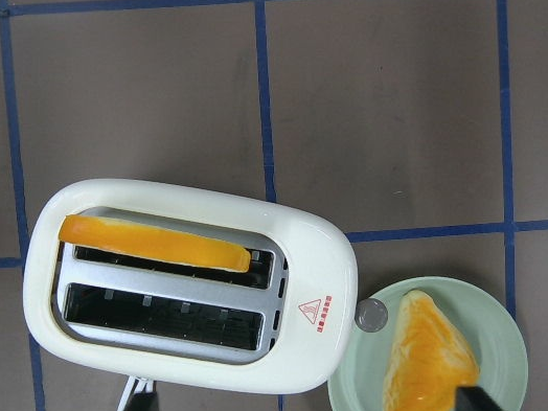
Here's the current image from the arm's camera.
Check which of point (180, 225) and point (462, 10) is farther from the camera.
Point (462, 10)
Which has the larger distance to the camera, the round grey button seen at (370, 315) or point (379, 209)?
Point (379, 209)
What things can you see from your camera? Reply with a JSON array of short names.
["white toaster", "bread slice in a toaster slot", "pale green plate", "piece of bread on the plate", "round grey knob", "blue tape lines", "grey-brown surface", "white cord"]
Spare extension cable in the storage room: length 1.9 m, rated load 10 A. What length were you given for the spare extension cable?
1.9 m
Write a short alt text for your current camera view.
A white toaster with a slice of bread in one slot sits beside a pale green plate holding another piece of bread, on a surface marked with blue tape.
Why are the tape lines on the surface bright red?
The tape lines are blue, not red.
